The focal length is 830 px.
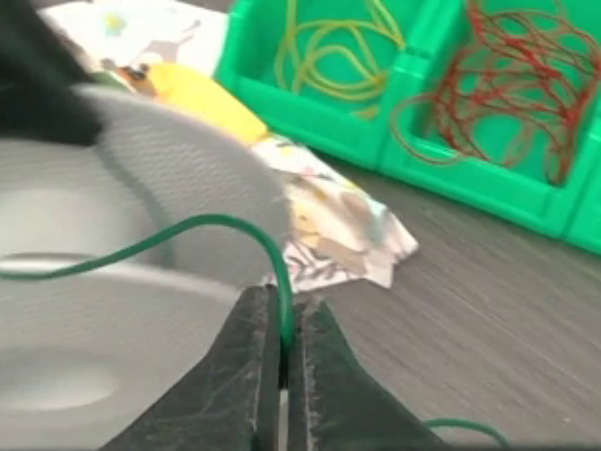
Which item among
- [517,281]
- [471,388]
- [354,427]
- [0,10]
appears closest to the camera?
[354,427]

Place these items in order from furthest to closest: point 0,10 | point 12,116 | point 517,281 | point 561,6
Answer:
1. point 561,6
2. point 517,281
3. point 12,116
4. point 0,10

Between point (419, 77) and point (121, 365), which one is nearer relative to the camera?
point (121, 365)

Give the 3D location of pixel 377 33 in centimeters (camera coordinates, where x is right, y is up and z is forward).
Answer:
(5.7, 14.1, 60.9)

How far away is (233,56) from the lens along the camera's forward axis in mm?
537

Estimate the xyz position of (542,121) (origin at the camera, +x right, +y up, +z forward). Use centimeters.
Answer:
(16.7, 7.2, 57.2)

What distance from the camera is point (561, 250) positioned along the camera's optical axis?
530mm

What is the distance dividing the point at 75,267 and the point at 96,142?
0.168 ft

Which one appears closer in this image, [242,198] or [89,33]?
[242,198]

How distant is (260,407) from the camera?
9.2 cm

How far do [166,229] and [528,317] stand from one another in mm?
283

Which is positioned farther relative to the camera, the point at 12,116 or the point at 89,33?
the point at 89,33

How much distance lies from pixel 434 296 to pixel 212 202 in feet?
0.807

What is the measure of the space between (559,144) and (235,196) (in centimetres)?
33.1

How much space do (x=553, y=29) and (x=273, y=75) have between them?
0.659 feet

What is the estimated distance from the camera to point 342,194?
498 mm

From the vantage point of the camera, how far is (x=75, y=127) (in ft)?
0.861

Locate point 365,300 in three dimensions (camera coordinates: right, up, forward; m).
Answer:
(0.041, -0.046, 0.515)

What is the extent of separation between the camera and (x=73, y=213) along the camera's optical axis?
29.5 cm

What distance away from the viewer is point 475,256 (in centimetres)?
52.9

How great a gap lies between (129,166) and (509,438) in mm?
293

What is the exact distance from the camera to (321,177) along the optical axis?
511 millimetres

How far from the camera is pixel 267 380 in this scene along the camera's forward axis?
10.1 centimetres
